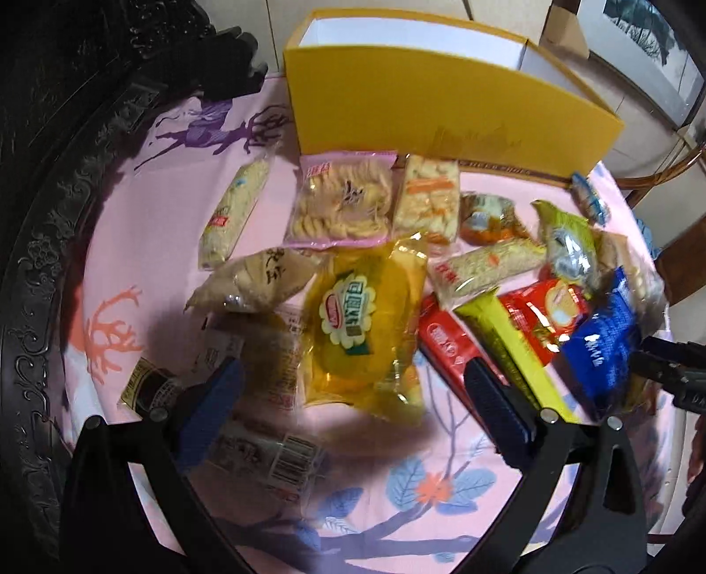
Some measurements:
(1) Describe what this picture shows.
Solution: Many packaged snacks in colourful wrappers are spread on a pink printed cloth in front of an open yellow box, with black gripper fingers reaching in from the bottom.
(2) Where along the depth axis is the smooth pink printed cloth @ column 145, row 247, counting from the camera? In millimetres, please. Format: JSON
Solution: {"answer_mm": 209}
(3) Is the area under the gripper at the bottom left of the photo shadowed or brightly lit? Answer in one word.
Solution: Shadowed
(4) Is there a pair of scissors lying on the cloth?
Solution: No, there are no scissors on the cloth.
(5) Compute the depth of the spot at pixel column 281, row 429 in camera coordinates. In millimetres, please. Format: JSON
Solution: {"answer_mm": 148}
